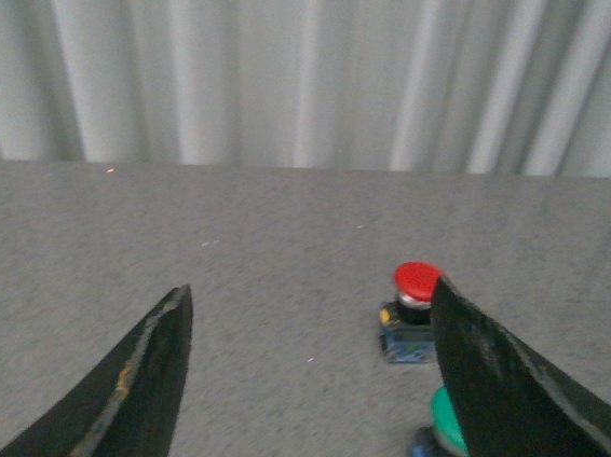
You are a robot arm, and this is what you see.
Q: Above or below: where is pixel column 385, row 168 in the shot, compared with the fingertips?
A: above
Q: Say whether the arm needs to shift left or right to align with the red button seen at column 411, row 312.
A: right
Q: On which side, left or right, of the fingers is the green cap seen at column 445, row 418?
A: right
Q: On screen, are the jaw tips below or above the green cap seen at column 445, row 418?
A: above
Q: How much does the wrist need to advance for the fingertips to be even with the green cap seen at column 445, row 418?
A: 49 mm
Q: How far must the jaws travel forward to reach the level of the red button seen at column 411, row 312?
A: 141 mm
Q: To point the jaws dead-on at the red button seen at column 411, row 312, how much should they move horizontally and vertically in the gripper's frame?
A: right 92 mm / down 142 mm
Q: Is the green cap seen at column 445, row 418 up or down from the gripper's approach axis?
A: down
